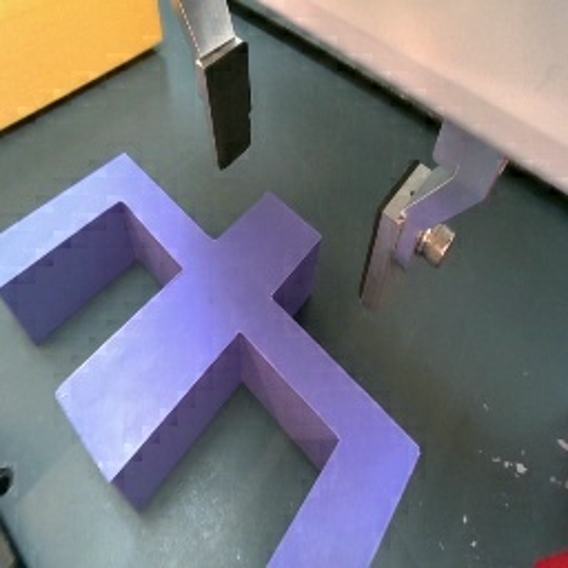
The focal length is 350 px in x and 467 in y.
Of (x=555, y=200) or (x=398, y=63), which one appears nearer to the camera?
(x=398, y=63)

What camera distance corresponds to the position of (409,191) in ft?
0.365

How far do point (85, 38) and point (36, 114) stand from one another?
49 millimetres

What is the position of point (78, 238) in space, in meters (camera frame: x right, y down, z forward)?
(-0.082, -0.014, 0.141)

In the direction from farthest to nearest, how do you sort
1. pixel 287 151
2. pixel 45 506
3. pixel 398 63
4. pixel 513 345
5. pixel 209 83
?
pixel 287 151 → pixel 513 345 → pixel 209 83 → pixel 45 506 → pixel 398 63

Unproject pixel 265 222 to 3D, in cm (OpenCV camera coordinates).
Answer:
(-0.5, -1.9, 14.7)

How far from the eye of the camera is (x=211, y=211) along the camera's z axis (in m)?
0.191

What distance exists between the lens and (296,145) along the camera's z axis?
0.224m

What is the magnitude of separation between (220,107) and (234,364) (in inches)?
3.31

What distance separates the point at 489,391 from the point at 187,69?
9.83 inches

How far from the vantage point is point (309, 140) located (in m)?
0.227

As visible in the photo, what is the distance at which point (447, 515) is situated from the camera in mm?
126

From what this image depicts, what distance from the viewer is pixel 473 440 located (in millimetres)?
140

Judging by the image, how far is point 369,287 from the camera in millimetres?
131

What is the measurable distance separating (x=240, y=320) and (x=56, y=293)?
8.3 centimetres

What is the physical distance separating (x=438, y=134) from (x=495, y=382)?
0.143 meters

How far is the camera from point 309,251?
0.142 metres

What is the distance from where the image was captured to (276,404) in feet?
0.428

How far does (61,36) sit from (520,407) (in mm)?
292

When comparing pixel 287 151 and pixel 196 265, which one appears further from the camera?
pixel 287 151

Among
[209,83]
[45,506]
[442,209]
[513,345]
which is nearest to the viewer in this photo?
[442,209]

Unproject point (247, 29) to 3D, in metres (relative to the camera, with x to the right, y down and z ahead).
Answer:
(-0.026, -0.165, 0.297)
